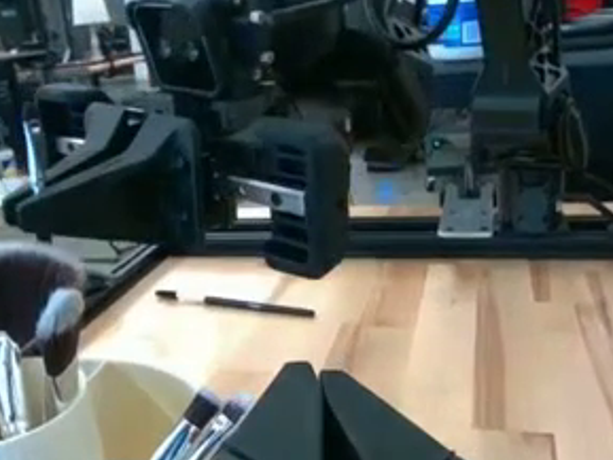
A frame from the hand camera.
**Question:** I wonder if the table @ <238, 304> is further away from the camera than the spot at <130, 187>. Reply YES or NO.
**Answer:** YES

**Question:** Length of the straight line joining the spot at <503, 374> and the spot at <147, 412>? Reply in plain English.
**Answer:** Roughly 25.2 cm in a straight line.

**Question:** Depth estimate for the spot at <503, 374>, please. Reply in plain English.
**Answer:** The depth is 44.6 cm.

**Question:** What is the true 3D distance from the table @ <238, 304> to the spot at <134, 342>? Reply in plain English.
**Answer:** Estimated: 9.6 cm.

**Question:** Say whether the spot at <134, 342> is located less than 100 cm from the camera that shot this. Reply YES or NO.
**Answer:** YES

